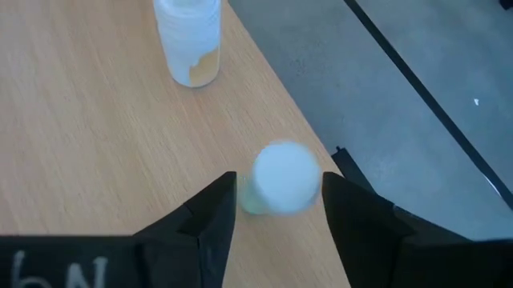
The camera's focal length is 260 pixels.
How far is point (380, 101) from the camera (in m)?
1.390
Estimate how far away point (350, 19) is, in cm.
156.1
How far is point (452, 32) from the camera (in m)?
1.714
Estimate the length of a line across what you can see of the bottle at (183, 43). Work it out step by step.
Actual size ~ 3.1 cm
Edge pixels: (161, 43), (220, 43)
Size in pixels = 220 - 161 = 59 px
